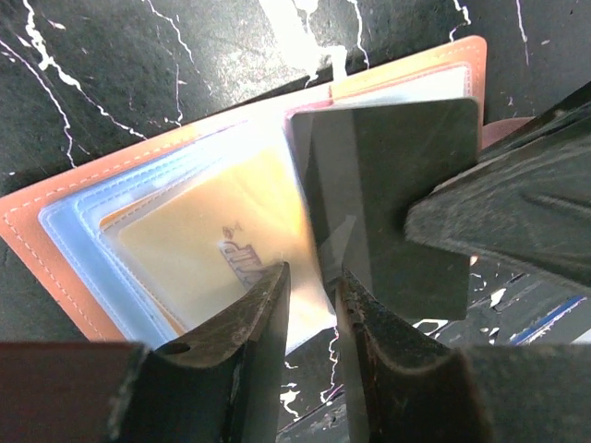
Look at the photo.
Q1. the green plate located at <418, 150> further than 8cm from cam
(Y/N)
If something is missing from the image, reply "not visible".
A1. not visible

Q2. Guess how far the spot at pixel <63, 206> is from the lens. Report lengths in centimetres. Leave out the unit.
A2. 10.9

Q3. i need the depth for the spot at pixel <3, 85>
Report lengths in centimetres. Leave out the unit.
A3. 10.0

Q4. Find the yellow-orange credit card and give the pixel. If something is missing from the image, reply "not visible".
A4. <200, 232>

